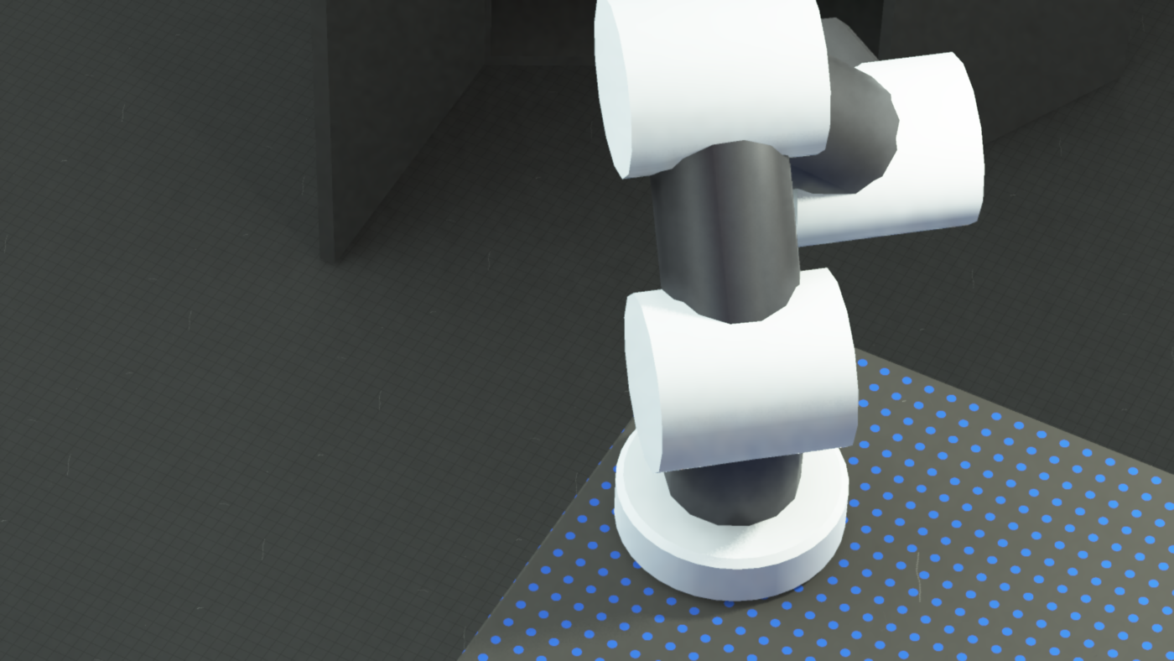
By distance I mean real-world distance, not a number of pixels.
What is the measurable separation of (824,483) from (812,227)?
0.141m

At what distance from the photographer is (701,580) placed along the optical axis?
224.9 centimetres

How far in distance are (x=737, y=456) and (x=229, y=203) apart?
1.360 m

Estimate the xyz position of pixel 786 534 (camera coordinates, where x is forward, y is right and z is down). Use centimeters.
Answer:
(225.0, 10.8, 11.1)

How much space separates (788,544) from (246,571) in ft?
3.424

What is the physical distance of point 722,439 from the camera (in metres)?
2.181

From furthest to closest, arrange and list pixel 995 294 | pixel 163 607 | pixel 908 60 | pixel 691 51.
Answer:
pixel 995 294
pixel 163 607
pixel 908 60
pixel 691 51

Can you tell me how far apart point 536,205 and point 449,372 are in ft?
0.670

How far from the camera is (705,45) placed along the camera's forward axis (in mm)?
2143

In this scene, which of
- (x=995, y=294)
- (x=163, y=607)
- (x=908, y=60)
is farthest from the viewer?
(x=995, y=294)

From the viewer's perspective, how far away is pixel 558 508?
10.723ft

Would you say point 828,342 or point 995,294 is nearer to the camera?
point 828,342

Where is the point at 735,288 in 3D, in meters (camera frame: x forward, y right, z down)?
(2.172, 0.078, -0.022)

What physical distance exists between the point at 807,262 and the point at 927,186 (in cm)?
117.3

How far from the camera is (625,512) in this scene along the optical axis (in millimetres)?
2264

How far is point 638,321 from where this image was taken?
7.212ft

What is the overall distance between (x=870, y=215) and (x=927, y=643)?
23.9 cm

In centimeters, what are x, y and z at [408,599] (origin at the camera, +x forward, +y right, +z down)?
(320.2, -13.7, 20.7)

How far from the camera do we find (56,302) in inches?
134.25

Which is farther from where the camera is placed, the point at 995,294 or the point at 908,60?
the point at 995,294

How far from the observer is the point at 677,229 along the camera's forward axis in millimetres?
2178

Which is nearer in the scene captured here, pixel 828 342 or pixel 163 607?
pixel 828 342

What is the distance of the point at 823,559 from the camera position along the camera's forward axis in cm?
227.0
